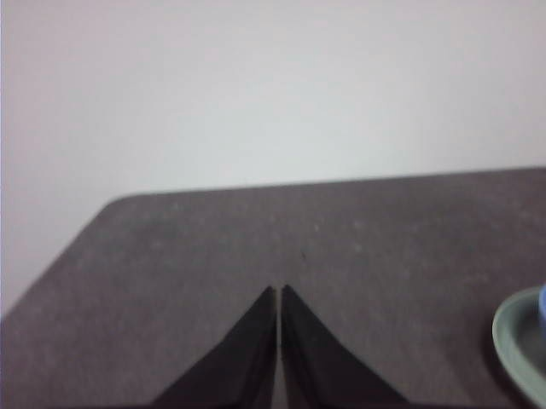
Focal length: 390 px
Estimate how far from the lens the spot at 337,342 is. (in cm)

8.7

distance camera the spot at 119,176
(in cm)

72.3

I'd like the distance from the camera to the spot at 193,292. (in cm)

45.1

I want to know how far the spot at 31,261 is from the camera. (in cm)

77.6

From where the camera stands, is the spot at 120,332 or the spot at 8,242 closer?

spot at 120,332

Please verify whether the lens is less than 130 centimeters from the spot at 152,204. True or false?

true

